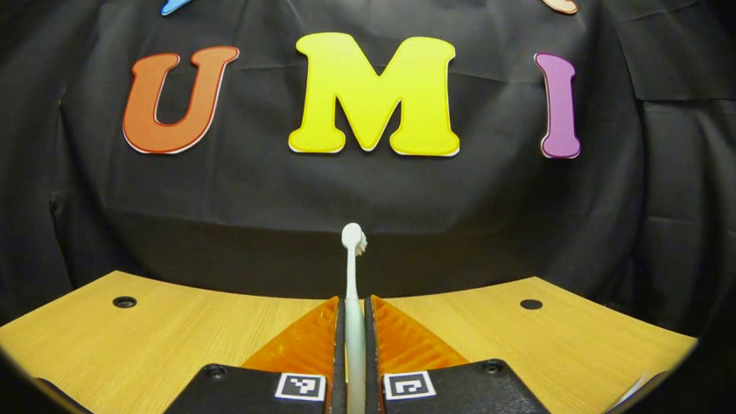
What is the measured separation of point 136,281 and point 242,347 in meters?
0.341

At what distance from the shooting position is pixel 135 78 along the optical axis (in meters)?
0.413

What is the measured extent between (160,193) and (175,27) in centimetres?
47.1

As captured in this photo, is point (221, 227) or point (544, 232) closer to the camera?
point (221, 227)

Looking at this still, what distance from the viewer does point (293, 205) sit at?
0.489 meters

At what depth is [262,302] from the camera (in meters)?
0.482

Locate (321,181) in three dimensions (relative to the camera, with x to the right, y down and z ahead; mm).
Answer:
(-83, -51, 496)

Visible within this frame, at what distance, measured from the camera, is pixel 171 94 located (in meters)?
0.442

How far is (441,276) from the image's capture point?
1.803ft

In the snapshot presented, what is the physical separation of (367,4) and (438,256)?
655 millimetres

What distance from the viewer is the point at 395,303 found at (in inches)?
20.29

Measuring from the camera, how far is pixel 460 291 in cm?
56.9

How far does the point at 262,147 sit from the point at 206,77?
9.03 inches

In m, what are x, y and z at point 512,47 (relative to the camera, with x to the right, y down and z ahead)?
(0.374, -0.444, 0.528)

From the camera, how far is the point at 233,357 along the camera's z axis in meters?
0.305

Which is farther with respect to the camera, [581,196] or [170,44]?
[581,196]

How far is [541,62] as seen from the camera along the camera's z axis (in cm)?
52.1

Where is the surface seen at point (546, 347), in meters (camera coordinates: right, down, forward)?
(0.282, 0.260, 0.321)

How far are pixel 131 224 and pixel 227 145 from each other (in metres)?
0.301

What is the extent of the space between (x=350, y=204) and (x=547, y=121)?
1.666 ft

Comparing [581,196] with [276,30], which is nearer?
[276,30]
